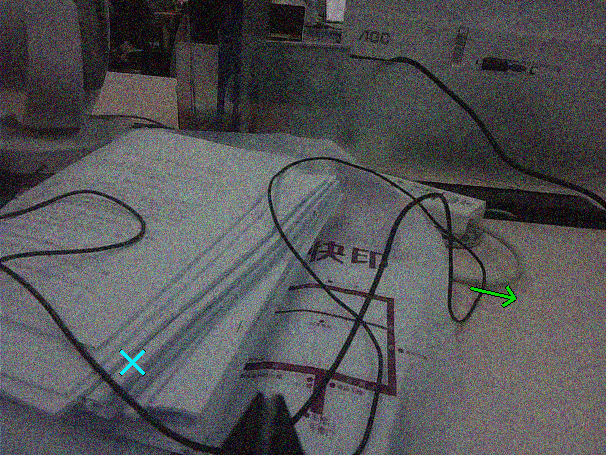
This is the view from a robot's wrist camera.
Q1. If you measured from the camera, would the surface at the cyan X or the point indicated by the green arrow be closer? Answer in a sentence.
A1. The nearer to the camera, of the surface at the cyan X and the point indicated by the green arrow, is the surface at the cyan X.

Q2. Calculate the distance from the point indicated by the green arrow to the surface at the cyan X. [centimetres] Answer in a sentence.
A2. The estimated distance from the surface at the cyan X to the point indicated by the green arrow is 34.7 cm.

